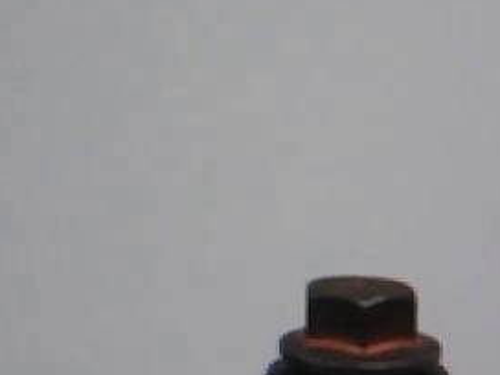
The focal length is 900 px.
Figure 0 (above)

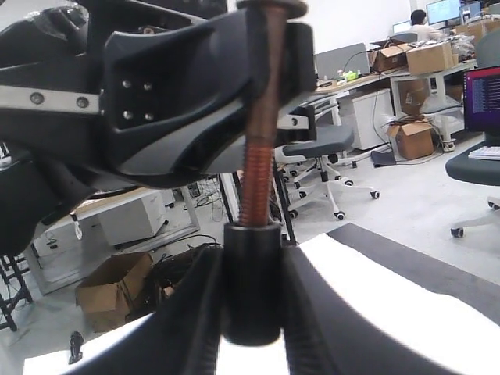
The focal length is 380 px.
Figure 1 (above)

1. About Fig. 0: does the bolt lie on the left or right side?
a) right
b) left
a) right
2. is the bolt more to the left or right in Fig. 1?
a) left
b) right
a) left
